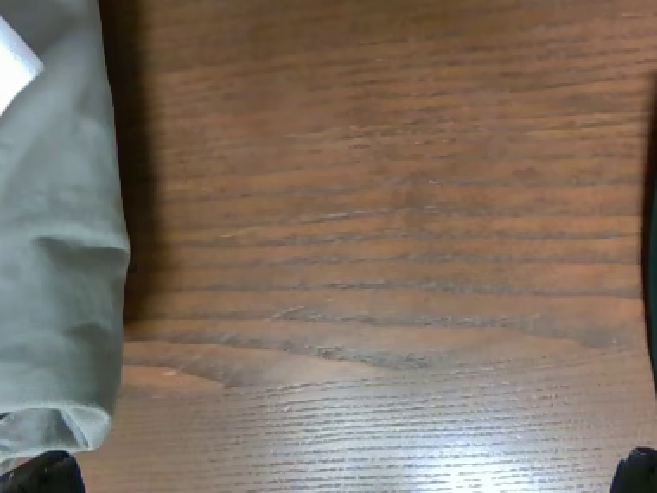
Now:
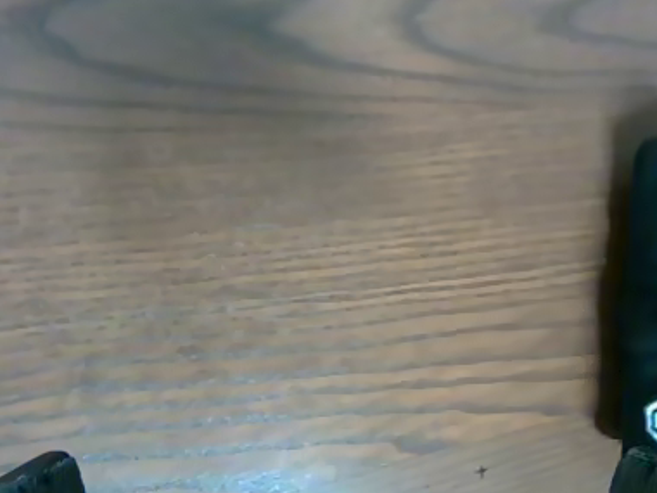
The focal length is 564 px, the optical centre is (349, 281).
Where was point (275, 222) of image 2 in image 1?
[645, 9]
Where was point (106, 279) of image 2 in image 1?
[436, 84]
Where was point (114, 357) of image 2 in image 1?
[443, 176]
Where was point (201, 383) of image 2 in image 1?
[537, 212]
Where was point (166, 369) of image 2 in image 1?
[499, 193]
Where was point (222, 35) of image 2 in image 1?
out of view
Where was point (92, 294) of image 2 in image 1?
[420, 103]
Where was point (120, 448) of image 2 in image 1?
[445, 277]
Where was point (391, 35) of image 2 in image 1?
out of view
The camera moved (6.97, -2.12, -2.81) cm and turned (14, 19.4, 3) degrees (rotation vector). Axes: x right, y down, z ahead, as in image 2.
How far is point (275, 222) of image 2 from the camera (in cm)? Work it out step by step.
Match in image 1: (645, 9)
Lens distortion: small
Corrected for the turn = (645, 9) rotated by (-14, -19.4, -3) degrees = (409, 174)
Disparity in x = 409 - 275 = 134 px
Pixels from centre = 409 - 349 = 60 px
Depth = (focal length × move right - pixels from centre × move ahead) / disparity = (564 × 6.97 - 60 × (-2.81)) / 134 = (3931.08 - (-168.6)) / 134 = 4099.68 / 134 = 30.6 cm
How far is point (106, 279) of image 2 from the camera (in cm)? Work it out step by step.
Match in image 1: (436, 84)
Lens distortion: small
Corrected for the turn = (436, 84) rotated by (-14, -19.4, -3) degrees = (236, 230)
Disparity in x = 236 - 106 = 130 px
Pixels from centre = 236 - 349 = -113 px
Depth = (focal length × move right - pixels from centre × move ahead) / disparity = (564 × 6.97 - (-113) × (-2.81)) / 130 = (3931.08 - 317.53) / 130 = 3613.55 / 130 = 27.8 cm
